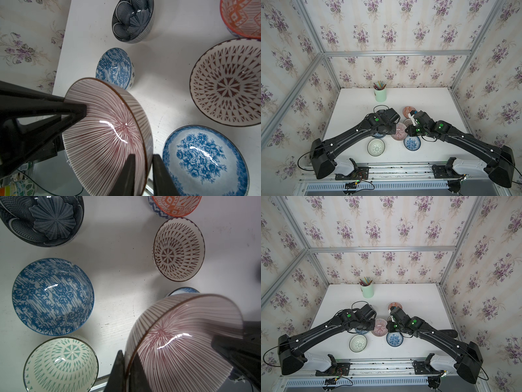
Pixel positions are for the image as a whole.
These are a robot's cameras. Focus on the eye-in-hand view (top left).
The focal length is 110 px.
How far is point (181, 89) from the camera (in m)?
0.236
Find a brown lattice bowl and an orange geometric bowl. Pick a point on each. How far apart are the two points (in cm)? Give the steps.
Brown lattice bowl: at (241, 83), depth: about 17.8 cm
Orange geometric bowl: at (258, 17), depth: about 17.8 cm
Offset across the image: about 10.4 cm
Depth offset = 17.8 - 17.8 = 0.0 cm
Straight-line distance = sqrt(offset across the image^2 + depth offset^2) = sqrt(10.4^2 + 0.0^2) = 10.4 cm
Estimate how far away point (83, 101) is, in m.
0.126
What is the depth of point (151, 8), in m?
0.225
